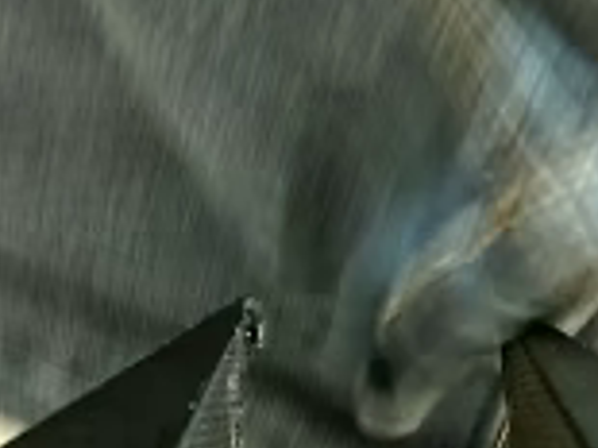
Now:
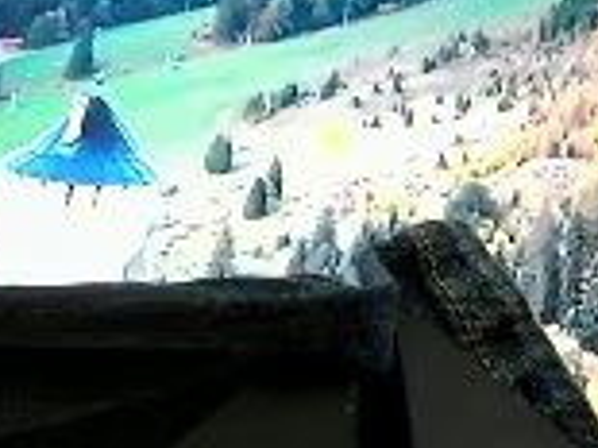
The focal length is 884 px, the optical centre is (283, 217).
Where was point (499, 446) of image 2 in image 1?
on the gripper
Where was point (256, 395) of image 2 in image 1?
on the gripper
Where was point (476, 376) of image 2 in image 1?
on the gripper
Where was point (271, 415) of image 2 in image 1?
on the gripper
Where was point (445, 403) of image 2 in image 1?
on the gripper
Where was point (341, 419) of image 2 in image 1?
on the gripper
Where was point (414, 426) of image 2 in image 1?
on the gripper
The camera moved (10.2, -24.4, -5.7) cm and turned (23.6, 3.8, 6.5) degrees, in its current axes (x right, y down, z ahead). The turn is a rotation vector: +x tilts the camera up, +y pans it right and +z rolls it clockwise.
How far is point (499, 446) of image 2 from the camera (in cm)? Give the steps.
Same point in image 1: it moves with the camera, so can't triangulate
Estimated depth ≈ 10.6 cm
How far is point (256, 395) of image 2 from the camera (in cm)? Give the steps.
Same point in image 1: it moves with the camera, so can't triangulate
Estimated depth ≈ 12.1 cm
